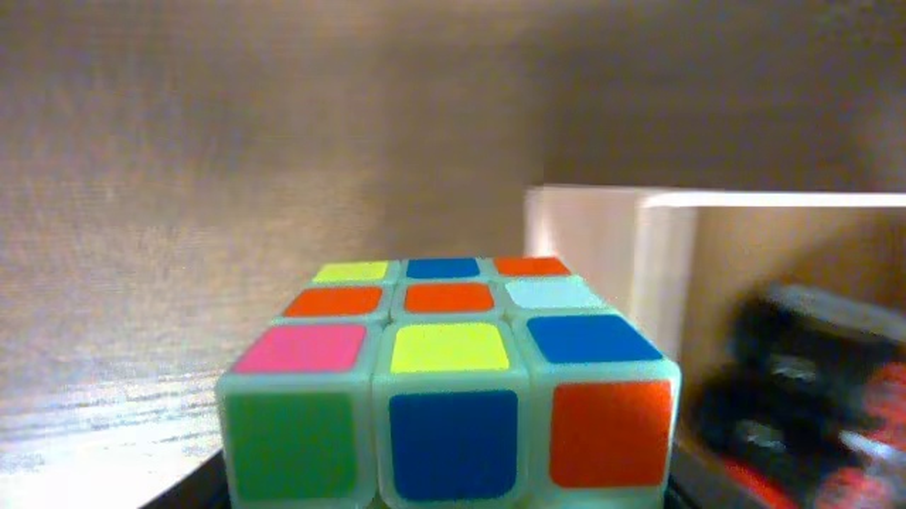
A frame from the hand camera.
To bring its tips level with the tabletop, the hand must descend 4.2 inches.
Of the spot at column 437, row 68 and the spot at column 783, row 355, the spot at column 437, row 68 is lower.
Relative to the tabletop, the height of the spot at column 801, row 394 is 1.3 inches.
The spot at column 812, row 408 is 1.5 inches above the tabletop.
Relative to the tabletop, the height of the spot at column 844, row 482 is 2.1 inches.
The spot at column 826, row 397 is 1.7 inches above the tabletop.
